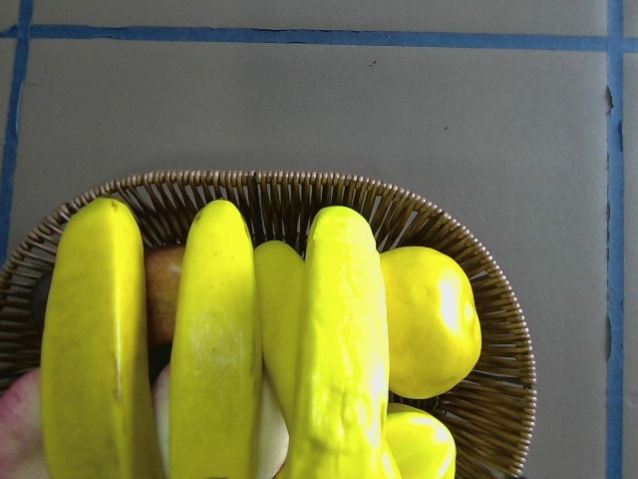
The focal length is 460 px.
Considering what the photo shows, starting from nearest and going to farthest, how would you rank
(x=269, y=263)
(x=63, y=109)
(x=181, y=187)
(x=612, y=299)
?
(x=269, y=263), (x=181, y=187), (x=612, y=299), (x=63, y=109)

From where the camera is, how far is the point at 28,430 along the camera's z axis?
0.22 meters

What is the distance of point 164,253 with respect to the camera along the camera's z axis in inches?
9.84

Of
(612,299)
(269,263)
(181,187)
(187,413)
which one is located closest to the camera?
(187,413)

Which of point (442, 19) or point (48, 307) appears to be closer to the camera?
point (48, 307)

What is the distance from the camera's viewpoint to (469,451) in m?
0.27

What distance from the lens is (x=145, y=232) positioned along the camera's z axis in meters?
0.29

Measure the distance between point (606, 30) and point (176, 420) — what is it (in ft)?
1.14

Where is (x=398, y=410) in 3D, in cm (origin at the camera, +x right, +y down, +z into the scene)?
(4.1, 9.1, 24.2)

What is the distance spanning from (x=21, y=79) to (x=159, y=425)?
0.847 ft

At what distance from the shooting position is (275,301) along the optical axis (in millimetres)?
222

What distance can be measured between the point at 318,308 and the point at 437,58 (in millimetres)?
211

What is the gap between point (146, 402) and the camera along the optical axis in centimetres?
20.6

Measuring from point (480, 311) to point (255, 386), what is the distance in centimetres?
13.9

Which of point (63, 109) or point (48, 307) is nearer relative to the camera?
point (48, 307)

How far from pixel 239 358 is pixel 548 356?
0.670 ft

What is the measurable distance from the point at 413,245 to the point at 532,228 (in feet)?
0.33

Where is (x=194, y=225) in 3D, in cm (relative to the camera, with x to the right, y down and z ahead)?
(-6.3, -0.6, 23.3)

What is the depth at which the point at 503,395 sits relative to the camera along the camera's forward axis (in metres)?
0.26

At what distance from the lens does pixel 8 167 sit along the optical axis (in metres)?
0.31

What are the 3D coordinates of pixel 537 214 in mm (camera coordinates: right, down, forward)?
(141, -15, 298)

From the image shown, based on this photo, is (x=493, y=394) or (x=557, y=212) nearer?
(x=493, y=394)

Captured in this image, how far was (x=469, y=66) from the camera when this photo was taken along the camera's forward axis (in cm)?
30.6
